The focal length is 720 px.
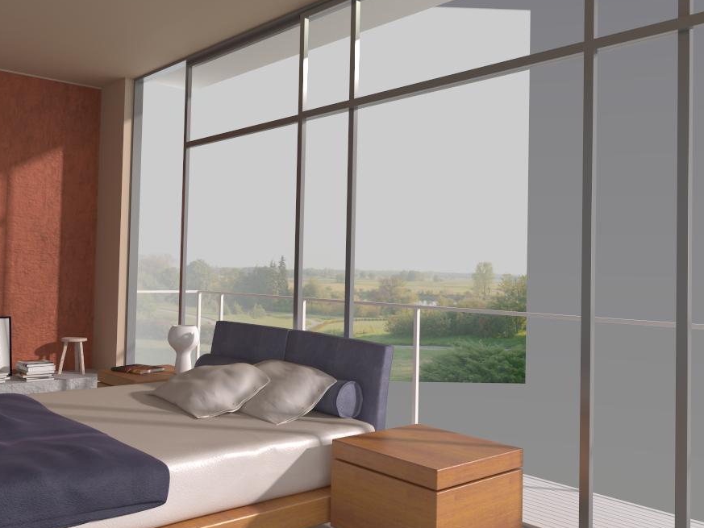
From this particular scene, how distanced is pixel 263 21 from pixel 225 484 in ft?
11.7

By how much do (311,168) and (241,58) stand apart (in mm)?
17760

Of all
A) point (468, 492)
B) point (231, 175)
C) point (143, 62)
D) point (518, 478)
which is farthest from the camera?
point (231, 175)

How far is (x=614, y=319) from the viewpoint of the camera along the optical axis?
158 inches

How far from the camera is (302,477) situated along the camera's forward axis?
3233 millimetres

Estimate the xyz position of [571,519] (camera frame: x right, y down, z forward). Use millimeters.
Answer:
(1121, 1305, 3689)

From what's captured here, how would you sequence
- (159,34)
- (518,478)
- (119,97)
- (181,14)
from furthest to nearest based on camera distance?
(119,97)
(159,34)
(181,14)
(518,478)

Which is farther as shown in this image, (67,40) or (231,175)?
(231,175)

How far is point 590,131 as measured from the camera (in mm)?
3307

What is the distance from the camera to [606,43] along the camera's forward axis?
326cm

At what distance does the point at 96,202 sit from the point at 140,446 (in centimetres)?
487

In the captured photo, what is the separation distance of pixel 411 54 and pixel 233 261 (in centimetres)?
922

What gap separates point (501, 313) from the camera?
460 cm

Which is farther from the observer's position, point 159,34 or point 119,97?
point 119,97

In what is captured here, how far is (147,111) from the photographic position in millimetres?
23728

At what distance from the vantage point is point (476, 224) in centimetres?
2410

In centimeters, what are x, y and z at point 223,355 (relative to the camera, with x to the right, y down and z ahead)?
(-86, 61, 479)

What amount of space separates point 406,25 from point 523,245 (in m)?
8.44

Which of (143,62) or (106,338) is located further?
(106,338)

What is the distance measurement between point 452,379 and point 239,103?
11667 mm

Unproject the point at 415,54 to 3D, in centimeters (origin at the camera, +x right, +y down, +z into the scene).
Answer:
(216, -711, 2408)

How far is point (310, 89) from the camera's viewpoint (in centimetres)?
2394

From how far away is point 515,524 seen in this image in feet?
10.2
